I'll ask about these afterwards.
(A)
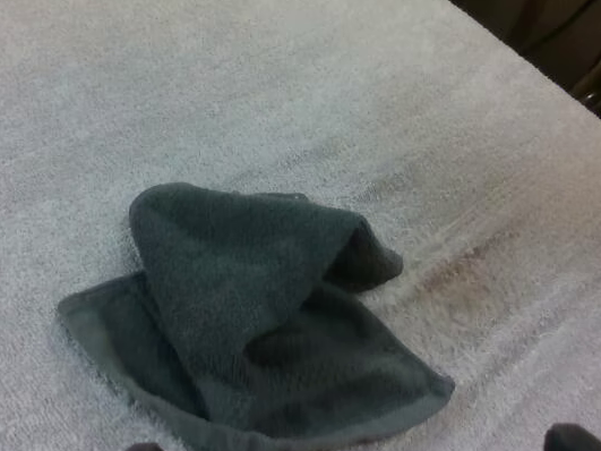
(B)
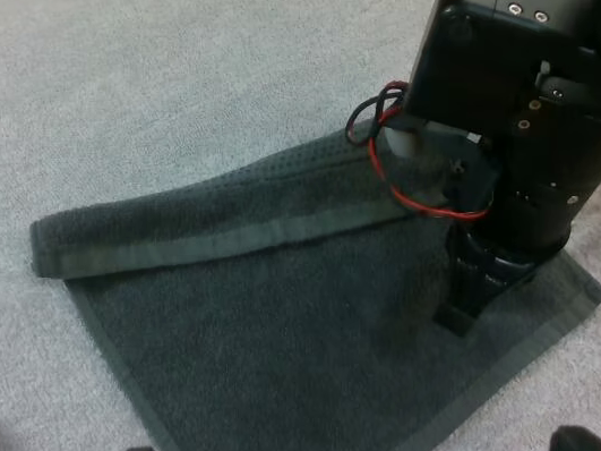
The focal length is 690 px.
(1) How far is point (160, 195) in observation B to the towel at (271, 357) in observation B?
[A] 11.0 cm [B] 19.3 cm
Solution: A
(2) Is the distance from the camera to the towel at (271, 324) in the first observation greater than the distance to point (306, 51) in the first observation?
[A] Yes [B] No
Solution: B
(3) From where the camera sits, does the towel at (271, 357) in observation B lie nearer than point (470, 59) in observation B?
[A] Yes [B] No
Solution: B
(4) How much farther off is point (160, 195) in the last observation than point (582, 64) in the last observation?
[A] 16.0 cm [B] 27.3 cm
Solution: A
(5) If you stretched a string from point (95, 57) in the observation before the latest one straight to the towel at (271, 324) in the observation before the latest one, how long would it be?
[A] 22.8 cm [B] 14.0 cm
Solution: A
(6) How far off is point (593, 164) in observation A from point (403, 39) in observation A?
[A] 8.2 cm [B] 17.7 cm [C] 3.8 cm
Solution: B
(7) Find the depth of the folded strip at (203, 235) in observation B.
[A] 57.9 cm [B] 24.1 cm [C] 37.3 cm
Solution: C
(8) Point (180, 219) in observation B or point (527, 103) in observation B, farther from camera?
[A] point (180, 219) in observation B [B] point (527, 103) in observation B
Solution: A
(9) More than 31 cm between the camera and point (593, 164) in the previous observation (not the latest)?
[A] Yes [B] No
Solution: A
